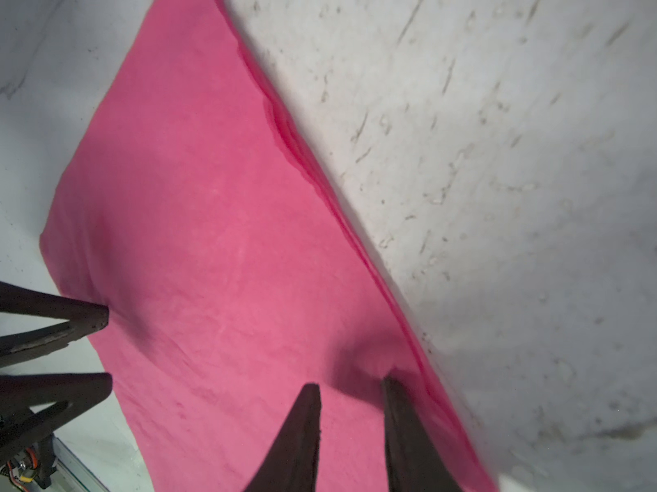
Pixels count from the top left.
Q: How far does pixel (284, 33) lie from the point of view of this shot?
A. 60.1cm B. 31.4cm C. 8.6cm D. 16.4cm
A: C
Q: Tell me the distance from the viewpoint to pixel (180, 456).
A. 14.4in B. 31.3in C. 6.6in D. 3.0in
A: C
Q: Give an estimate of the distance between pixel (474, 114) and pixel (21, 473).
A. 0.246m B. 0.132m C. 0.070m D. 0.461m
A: D
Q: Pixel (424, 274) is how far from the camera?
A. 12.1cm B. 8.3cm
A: B
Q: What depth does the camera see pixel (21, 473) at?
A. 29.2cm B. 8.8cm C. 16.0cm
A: A
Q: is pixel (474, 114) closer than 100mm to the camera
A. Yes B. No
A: A
